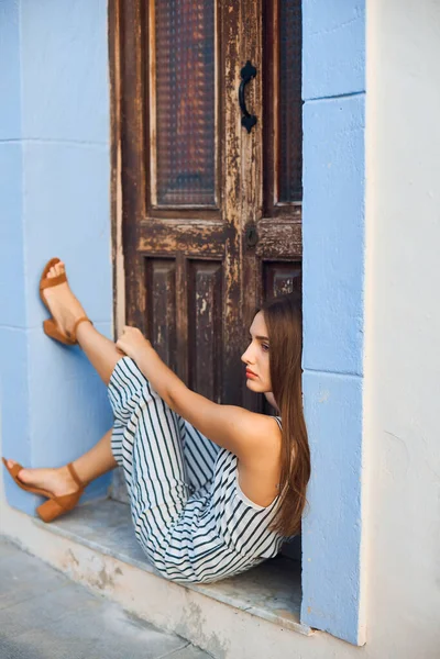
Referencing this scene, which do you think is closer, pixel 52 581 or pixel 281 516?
pixel 281 516

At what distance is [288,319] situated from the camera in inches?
107

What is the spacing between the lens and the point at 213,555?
2.89 meters

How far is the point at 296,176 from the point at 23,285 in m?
1.25

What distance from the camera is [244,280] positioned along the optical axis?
10.8 feet

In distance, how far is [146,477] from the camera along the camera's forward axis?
311cm

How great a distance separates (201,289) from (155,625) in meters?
1.25

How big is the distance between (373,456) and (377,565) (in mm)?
304

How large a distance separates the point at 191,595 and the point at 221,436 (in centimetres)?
64

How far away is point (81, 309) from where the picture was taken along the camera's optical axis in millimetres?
3686

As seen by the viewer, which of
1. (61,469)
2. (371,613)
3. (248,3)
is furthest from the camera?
(61,469)

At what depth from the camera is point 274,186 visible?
3.15m

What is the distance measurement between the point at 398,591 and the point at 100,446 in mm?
1561

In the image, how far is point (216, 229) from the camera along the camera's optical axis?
3.38 m

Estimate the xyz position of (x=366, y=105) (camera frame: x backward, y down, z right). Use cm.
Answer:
(-235, -58, 38)

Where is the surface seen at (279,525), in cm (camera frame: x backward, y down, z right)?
(-279, 60, 18)

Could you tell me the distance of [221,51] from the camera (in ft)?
10.8

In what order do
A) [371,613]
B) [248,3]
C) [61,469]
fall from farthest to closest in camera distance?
[61,469] → [248,3] → [371,613]

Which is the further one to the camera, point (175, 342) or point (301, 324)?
point (175, 342)

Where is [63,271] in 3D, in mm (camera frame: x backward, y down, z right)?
(-3732, -238, -645)

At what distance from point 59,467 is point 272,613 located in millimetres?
1374

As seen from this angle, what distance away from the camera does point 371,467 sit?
2469mm
